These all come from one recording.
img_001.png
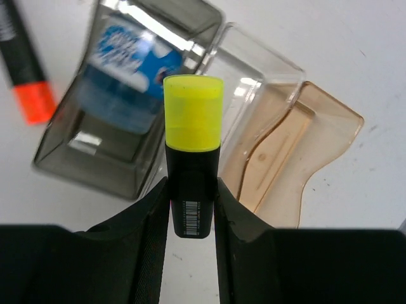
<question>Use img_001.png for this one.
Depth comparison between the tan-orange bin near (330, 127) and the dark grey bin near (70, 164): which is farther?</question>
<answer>the tan-orange bin</answer>
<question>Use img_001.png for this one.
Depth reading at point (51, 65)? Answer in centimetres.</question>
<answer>21.4 centimetres</answer>
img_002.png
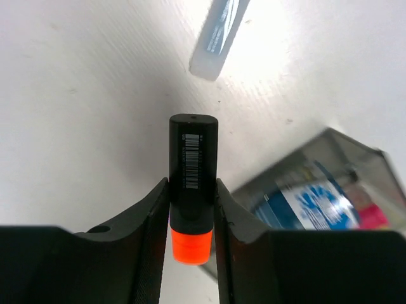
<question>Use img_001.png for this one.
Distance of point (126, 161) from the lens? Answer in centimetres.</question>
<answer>25.6 centimetres</answer>
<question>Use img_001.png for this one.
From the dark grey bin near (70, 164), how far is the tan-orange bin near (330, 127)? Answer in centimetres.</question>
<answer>29.6 centimetres</answer>
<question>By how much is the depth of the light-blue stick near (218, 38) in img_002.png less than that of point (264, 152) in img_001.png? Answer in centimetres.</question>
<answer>10.5 centimetres</answer>
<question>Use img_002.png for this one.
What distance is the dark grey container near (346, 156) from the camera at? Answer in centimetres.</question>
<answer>18.0 centimetres</answer>
